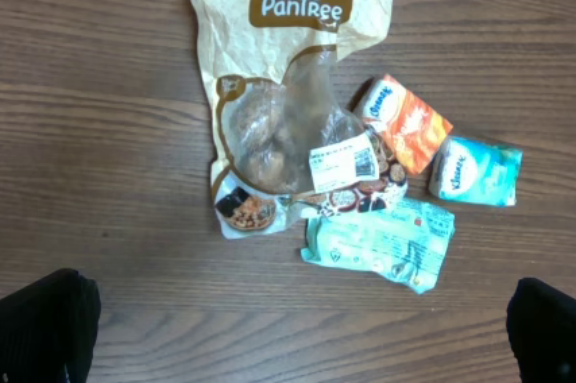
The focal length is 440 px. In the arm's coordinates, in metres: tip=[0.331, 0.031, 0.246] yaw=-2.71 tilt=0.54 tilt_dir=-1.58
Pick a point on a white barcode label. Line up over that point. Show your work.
White barcode label: pixel (343, 162)
Spot straight below the gripper: (216, 195)
Gap right in the picture ≈ 0.085 m
Gap up in the picture ≈ 0.026 m
Picture right, in the arm's axes = (cos(yaw), sin(yaw)) = (cos(-2.71), sin(-2.71)) = (-0.908, -0.418)
Picture up, in the arm's axes = (-sin(yaw), cos(yaw)) = (0.418, -0.908)
Move = gap right × picture right + gap up × picture up = 0.085 × (-0.908, -0.418) + 0.026 × (0.418, -0.908) = (-0.066, -0.059) m
Target = tip + move = (0.331, 0.031) + (-0.066, -0.059) = (0.265, -0.028) m
Distance to move = √((-0.066)² + (-0.059)²) = 0.089 m
Already lined up (within 0.02 m)? 0.089 ≥ 0.02, so no
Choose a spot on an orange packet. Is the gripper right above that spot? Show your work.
Orange packet: pixel (397, 113)
Spot straight below the gripper: (216, 195)
Gap right in the picture ≈ 0.139 m
Gap up in the picture ≈ 0.064 m
Picture right, in the arm's axes = (cos(yaw), sin(yaw)) = (cos(-2.71), sin(-2.71)) = (-0.908, -0.418)
Picture up, in the arm's axes = (-sin(yaw), cos(yaw)) = (0.418, -0.908)
Move = gap right × picture right + gap up × picture up = 0.139 × (-0.908, -0.418) + 0.064 × (0.418, -0.908) = (-0.099, -0.116) m
Target = tip + move = (0.331, 0.031) + (-0.099, -0.116) = (0.232, -0.085) m
Distance to move = √((-0.099)² + (-0.116)²) = 0.153 m
Lined up (within 0.02 m)? 0.153 ≥ 0.02, so no
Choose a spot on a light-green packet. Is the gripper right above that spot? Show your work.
Light-green packet: pixel (387, 242)
Spot straight below the gripper: (216, 195)
Gap right in the picture ≈ 0.133 m
Gap up in the picture ≈ -0.037 m
Picture right, in the arm's axes = (cos(yaw), sin(yaw)) = (cos(-2.71), sin(-2.71)) = (-0.908, -0.418)
Picture up, in the arm's axes = (-sin(yaw), cos(yaw)) = (0.418, -0.908)
Move = gap right × picture right + gap up × picture up = 0.133 × (-0.908, -0.418) + (-0.037) × (0.418, -0.908) = (-0.136, -0.022) m
Target = tip + move = (0.331, 0.031) + (-0.136, -0.022) = (0.195, 0.009) m
Distance to move = √((-0.136)² + (-0.022)²) = 0.138 m
Lined up (within 0.02 m)? 0.138 ≥ 0.02, so no
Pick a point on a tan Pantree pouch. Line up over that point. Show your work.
Tan Pantree pouch: pixel (292, 0)
Spot straight below the gripper: (216, 195)
Gap right in the picture ≈ 0.043 m
Gap up in the picture ≈ 0.132 m
Picture right, in the arm's axes = (cos(yaw), sin(yaw)) = (cos(-2.71), sin(-2.71)) = (-0.908, -0.418)
Picture up, in the arm's axes = (-sin(yaw), cos(yaw)) = (0.418, -0.908)
Move = gap right × picture right + gap up × picture up = 0.043 × (-0.908, -0.418) + 0.132 × (0.418, -0.908) = (0.016, -0.138) m
Target = tip + move = (0.331, 0.031) + (0.016, -0.138) = (0.347, -0.107) m
Distance to move = √(0.016² + (-0.138)²) = 0.139 m
Already lined up (within 0.02 m)? 0.139 ≥ 0.02, so no
